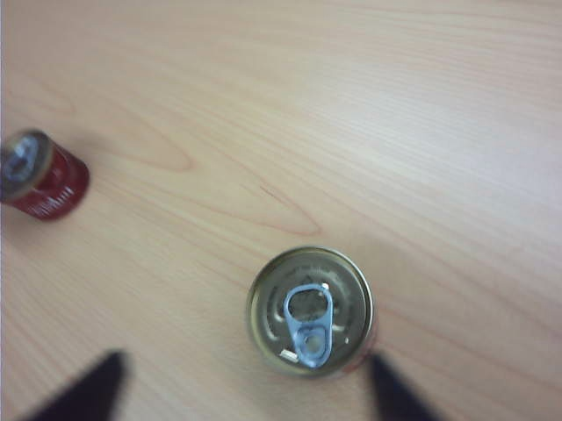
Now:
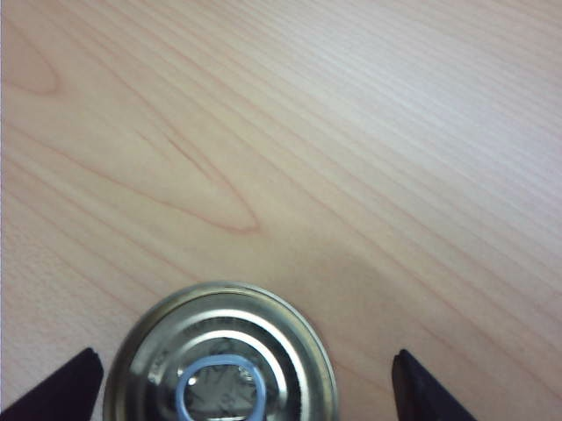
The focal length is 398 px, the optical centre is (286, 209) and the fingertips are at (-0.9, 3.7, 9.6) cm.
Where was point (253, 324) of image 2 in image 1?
[322, 267]
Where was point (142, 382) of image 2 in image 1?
[264, 304]
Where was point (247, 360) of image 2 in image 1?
[321, 286]
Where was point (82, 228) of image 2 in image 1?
[212, 244]
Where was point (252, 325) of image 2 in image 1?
[322, 268]
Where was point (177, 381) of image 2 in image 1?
[284, 301]
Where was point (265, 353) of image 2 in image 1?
[330, 281]
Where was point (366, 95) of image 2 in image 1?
[379, 144]
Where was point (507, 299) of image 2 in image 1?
[485, 256]
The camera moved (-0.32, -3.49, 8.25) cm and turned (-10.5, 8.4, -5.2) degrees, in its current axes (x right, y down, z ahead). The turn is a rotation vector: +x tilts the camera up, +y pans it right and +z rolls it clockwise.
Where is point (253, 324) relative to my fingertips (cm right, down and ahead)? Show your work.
In image 1: (322, 267)
Lens distortion: small
With the camera's turn undone = (322, 267) rotated by (10.5, -8.4, 5.2) degrees = (261, 194)
Shift in y = 194 - 324 = -130 px
Pixels from centre = 194 - 209 = -15 px
Depth = (focal length × move down - pixels from centre × move ahead) / shift = (398 × (-3.49) - (-15) × 8.25) / (-130) = (-1389.02 - (-123.75)) / (-130) = -1265.27 / (-130) = 9.7 cm
Right of the camera = (x - centre x) × depth / focal length = (253 - 286) × 9.7 / 398 = -0.8 cm
Down from the camera = (y - centre y) × depth / focal length = (324 - 209) × 9.7 / 398 = 2.8 cm
From the fingertips = (right, down, depth) - fingertips = (-0.8, 2.8, 9.7) - (-0.9, 3.7, 9.6) = (0.1, -0.9, 0.1) cm
Between the fingers? maybe
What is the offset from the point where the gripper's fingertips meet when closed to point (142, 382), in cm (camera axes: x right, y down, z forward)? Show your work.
In image 1: (264, 304)
Lens distortion: small
With the camera's turn undone = (264, 304) rotated by (10.5, -8.4, 5.2) degrees = (201, 225)
Shift in y = 225 - 382 = -157 px
Pixels from centre = 225 - 209 = 16 px
Depth = (focal length × move down - pixels from centre × move ahead) / shift = (398 × (-3.49) - 16 × 8.25) / (-157) = (-1389.02 - 132) / (-157) = -1521.02 / (-157) = 9.7 cm
Right of the camera = (x - centre x) × depth / focal length = (142 - 286) × 9.7 / 398 = -3.5 cm
Down from the camera = (y - centre y) × depth / focal length = (382 - 209) × 9.7 / 398 = 4.2 cm
From the fingertips = (right, down, depth) - fingertips = (-3.5, 4.2, 9.7) - (-0.9, 3.7, 9.6) = (-2.6, 0.5, 0.1) cm
Between the fingers? maybe
